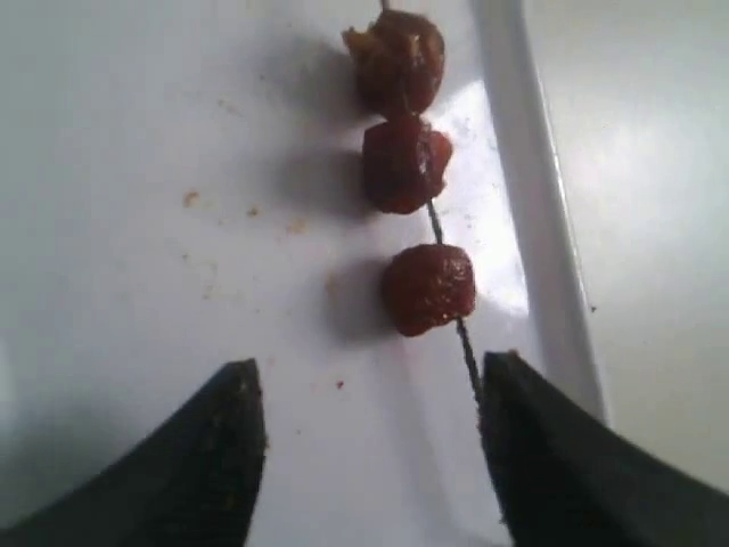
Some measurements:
> I need to know: is the spot at pixel (x=721, y=139) over 20 cm from the camera?
Yes.
> What's the distance from my viewpoint to the spot at pixel (x=284, y=345)?
From the lens, the spot at pixel (x=284, y=345) is about 14.4 cm away.
> Is the spot at pixel (x=64, y=296) or is the spot at pixel (x=576, y=290) the farther one from the camera?
As for the spot at pixel (x=64, y=296) and the spot at pixel (x=576, y=290), the farther away is the spot at pixel (x=576, y=290).
> I want the one farther from the camera, the spot at pixel (x=55, y=231) or the spot at pixel (x=229, y=486).
Looking at the spot at pixel (x=55, y=231) and the spot at pixel (x=229, y=486), the one further back is the spot at pixel (x=55, y=231).
> how far away is the spot at pixel (x=653, y=48) from the camera in this shot
The camera sees the spot at pixel (x=653, y=48) at a depth of 26.6 cm.
> I'd like to know the distance between the spot at pixel (x=284, y=345) and the spot at pixel (x=229, y=486).
The spot at pixel (x=284, y=345) and the spot at pixel (x=229, y=486) sit about 5.2 cm from each other.
> Estimate, in the real 3D scene, the distance from the spot at pixel (x=721, y=139) to the spot at pixel (x=64, y=296).
Going straight from the spot at pixel (x=721, y=139) to the spot at pixel (x=64, y=296) covers 31.6 cm.
